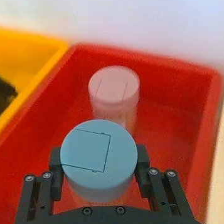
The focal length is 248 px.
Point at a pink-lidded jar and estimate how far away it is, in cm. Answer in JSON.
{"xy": [114, 92], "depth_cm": 23.6}
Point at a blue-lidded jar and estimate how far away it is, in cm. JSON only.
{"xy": [94, 152], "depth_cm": 14.1}
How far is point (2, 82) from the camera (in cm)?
30.3
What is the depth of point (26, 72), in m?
0.388
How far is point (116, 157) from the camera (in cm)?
13.9
